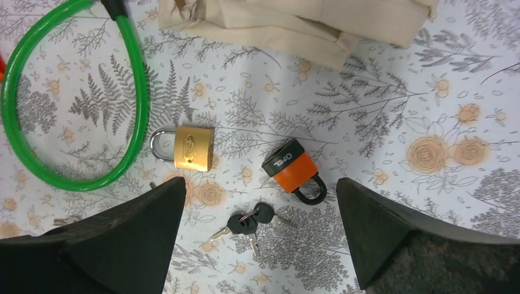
Looking at the picture, what's the actual width of the orange lock near (289,165)? Answer: Maybe 40 mm.
how far the orange lock near (289,165) from the small key near (264,217) Answer: Roughly 72 mm.
Actual length of the orange lock near (289,165), please. Answer: Roughly 75 mm at its longest.
Distance of the small key near (264,217) from the lens? Answer: Looks like 300 mm.
